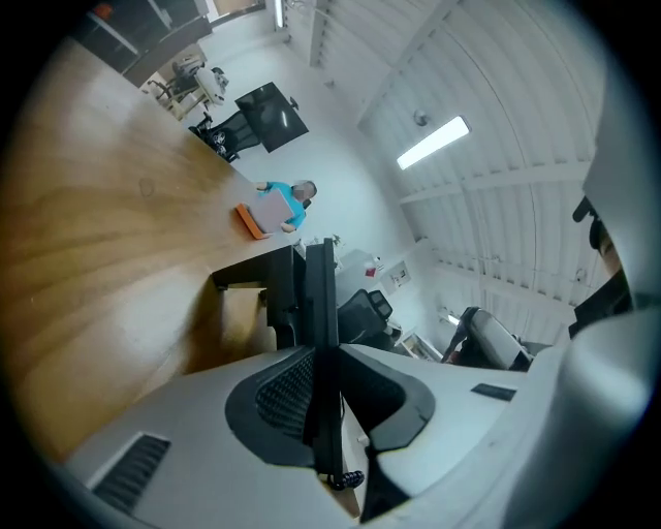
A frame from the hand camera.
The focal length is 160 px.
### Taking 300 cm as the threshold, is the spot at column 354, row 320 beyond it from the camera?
no

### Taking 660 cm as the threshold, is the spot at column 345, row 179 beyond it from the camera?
no

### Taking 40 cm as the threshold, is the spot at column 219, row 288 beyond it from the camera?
no

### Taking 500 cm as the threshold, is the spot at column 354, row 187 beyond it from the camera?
no

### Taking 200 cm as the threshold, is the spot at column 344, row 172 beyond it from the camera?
yes

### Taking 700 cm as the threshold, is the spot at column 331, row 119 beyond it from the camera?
no

